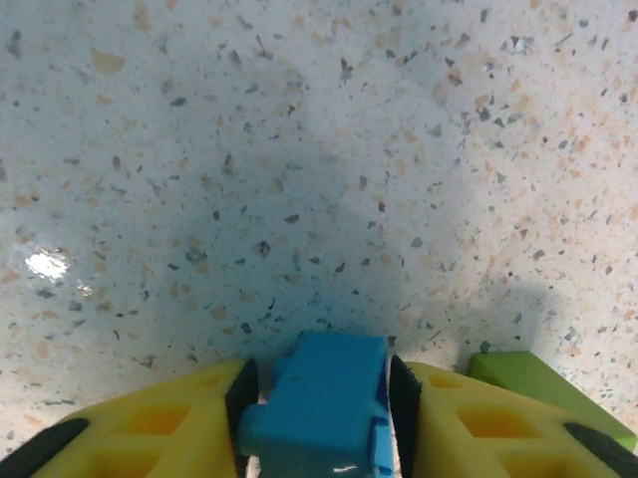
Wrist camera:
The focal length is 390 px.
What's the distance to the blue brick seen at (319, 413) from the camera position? 70 mm
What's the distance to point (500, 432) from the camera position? 68 mm
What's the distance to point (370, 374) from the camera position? 79 mm
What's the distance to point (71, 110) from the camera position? 70 mm
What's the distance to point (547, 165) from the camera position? 93 mm
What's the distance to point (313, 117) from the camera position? 79 mm
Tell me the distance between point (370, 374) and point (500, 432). 25 mm
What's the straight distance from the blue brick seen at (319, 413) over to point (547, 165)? 77 mm
